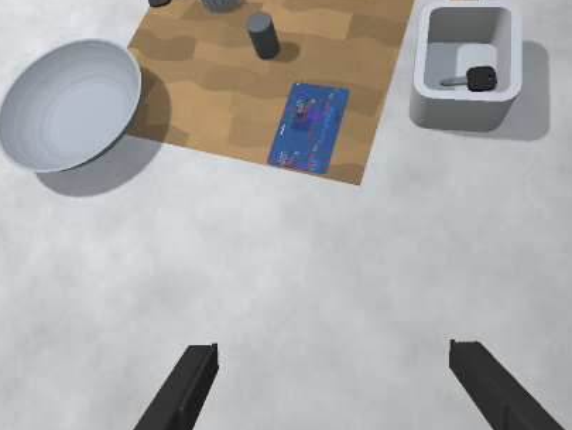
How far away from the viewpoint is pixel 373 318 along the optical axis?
27.0 cm

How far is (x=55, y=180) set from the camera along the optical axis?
0.375 m

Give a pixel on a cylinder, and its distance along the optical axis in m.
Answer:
[263, 36], 0.345 m

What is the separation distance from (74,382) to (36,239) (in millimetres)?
135

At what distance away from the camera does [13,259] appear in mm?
354

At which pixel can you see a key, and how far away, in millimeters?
[475, 79], 311 millimeters

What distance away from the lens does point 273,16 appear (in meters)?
0.391

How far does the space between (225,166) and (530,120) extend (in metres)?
0.256

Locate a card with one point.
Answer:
(308, 128)

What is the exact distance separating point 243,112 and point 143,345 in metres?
0.216

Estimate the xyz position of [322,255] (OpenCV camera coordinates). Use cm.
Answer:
(2.9, 3.2, 29.4)

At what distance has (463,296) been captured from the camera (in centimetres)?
26.2

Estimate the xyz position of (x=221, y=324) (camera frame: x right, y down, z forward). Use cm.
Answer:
(-4.9, 8.4, 29.3)

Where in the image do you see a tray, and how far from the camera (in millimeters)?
[459,51], 328 millimeters

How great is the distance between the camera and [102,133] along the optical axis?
0.377m

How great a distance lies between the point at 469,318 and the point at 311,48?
27.6cm

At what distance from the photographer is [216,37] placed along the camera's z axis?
0.396 meters

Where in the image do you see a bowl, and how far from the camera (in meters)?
[69,106], 0.399 meters

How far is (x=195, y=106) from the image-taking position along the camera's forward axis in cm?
37.1
